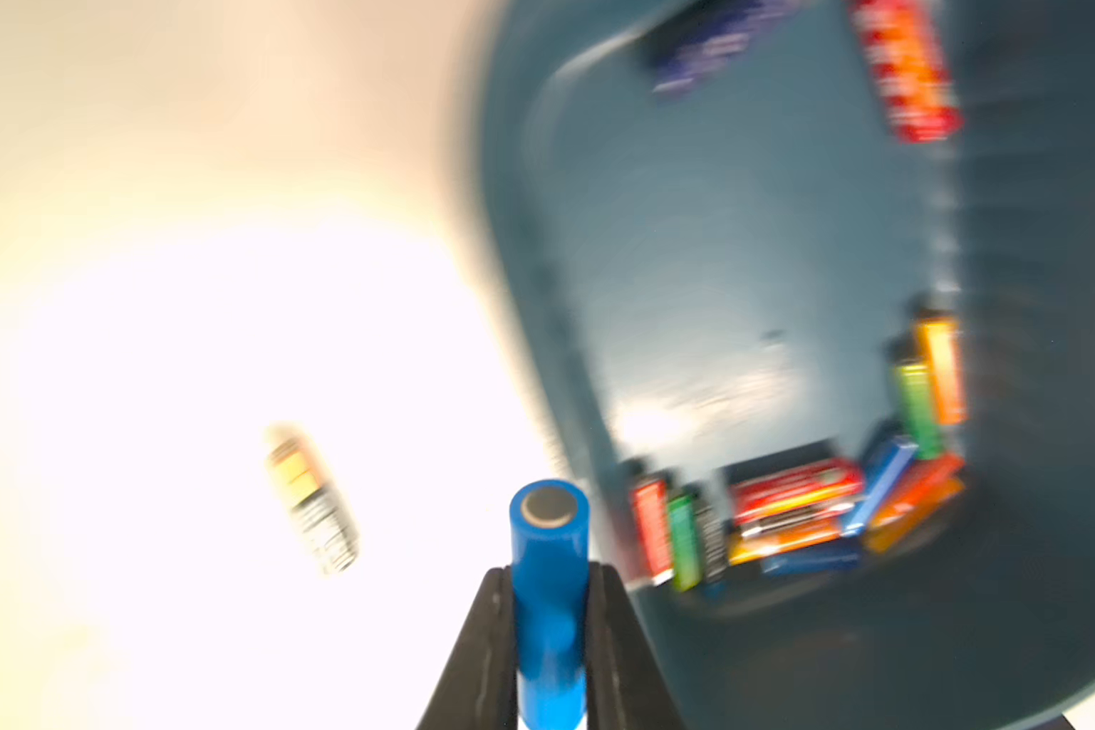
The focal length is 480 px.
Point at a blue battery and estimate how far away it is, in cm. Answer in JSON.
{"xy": [549, 547], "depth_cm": 7.5}
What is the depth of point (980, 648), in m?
0.17
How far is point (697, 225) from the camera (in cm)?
16.1
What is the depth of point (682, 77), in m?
0.15
